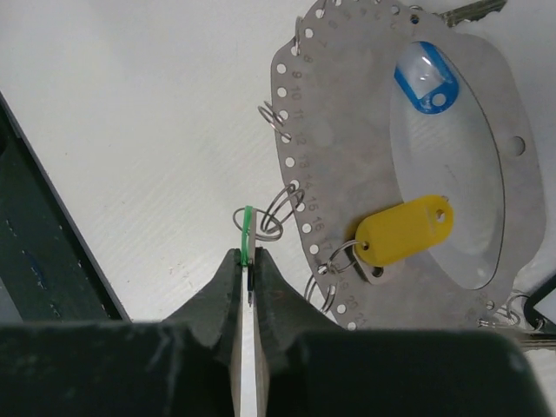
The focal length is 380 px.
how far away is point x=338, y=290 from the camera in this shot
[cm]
17.8 centimeters
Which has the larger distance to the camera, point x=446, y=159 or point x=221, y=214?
point x=221, y=214
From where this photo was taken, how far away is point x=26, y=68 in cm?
31.6 centimeters
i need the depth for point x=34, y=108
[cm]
32.1 centimeters
